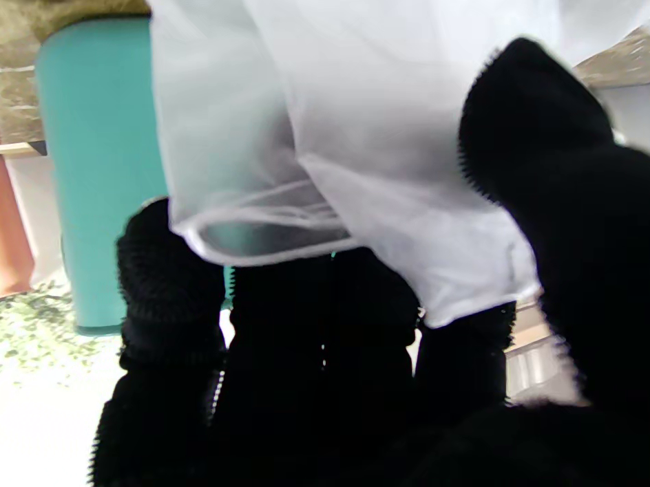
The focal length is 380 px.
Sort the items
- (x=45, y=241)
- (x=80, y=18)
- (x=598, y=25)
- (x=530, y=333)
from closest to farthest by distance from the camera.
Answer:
(x=80, y=18)
(x=598, y=25)
(x=45, y=241)
(x=530, y=333)

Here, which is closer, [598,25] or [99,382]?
[598,25]

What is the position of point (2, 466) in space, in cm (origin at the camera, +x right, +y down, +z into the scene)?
(-38.6, 26.9, 47.2)

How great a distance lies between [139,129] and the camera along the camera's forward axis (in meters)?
0.185

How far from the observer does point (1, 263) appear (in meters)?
0.454

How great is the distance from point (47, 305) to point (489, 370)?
53.7 cm

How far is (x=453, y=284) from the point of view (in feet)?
0.310

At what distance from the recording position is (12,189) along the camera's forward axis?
1.486ft

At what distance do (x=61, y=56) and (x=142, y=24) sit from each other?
41 mm

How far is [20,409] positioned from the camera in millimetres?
474

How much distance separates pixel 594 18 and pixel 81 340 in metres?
0.605

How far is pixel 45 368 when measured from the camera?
48.0 centimetres

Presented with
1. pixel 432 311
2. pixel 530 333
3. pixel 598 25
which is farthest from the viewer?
pixel 530 333

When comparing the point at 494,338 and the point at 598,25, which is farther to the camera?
the point at 598,25

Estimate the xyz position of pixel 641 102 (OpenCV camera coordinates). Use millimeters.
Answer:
(708, -315, 785)

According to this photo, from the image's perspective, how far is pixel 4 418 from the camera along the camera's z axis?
1.539 ft

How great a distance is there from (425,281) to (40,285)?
525 mm

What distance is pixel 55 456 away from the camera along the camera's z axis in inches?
19.27

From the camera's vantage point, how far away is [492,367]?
0.096 meters

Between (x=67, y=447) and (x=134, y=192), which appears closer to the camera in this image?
(x=134, y=192)

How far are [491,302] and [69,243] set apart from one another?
19.7 cm

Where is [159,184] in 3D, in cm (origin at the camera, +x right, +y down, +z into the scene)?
(-7.9, -2.9, 18.7)
